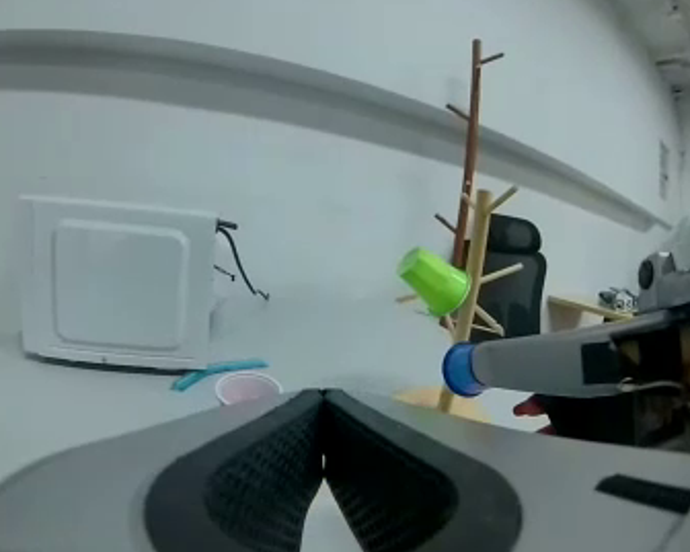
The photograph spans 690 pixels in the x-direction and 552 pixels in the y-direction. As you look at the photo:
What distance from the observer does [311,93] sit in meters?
0.977

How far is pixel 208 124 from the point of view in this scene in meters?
0.872

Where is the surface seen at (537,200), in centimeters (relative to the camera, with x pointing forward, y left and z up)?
(155.1, -106.1, 39.3)

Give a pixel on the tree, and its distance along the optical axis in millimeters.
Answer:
(477, 257), 405 millimeters

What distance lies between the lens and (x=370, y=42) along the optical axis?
883 millimetres

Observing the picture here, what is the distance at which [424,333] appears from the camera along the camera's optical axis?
32.60 inches

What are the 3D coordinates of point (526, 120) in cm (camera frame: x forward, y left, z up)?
(124.9, -86.6, 70.5)

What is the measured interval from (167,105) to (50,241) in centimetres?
71.2

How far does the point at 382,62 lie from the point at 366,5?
224 millimetres

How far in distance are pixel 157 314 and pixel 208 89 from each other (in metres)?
0.816

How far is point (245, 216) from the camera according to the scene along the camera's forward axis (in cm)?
98.4

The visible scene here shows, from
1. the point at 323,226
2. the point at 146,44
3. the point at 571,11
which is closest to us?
the point at 146,44

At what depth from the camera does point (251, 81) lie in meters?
0.890

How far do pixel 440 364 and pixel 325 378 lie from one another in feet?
0.865

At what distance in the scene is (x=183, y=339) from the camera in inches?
16.85

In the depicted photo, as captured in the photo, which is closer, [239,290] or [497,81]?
[239,290]

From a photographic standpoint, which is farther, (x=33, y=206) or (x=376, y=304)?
(x=376, y=304)

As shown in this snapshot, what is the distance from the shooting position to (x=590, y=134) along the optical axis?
1.509m
